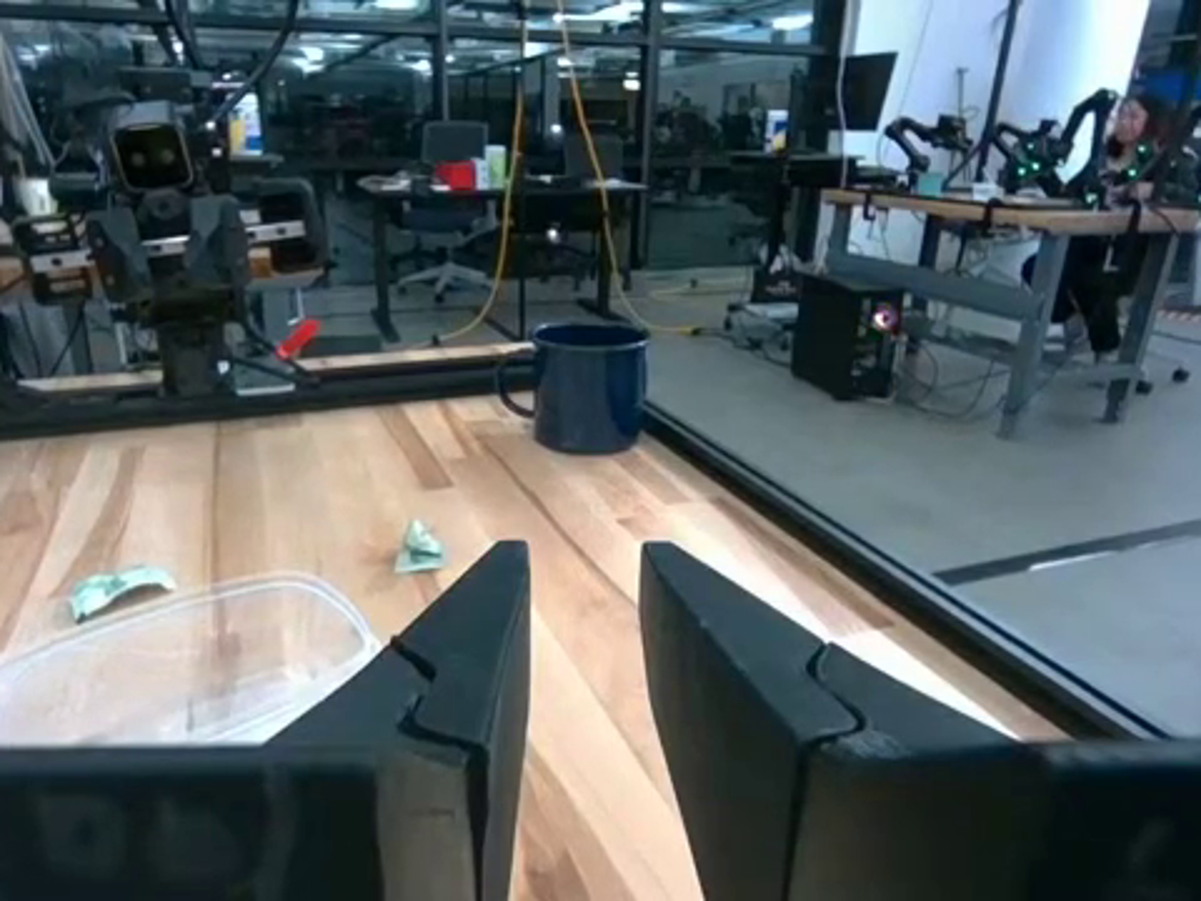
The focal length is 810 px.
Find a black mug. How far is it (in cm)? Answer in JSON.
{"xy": [589, 359], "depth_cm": 62.9}
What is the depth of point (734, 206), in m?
4.824
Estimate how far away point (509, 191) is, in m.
3.627
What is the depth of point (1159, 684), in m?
1.652
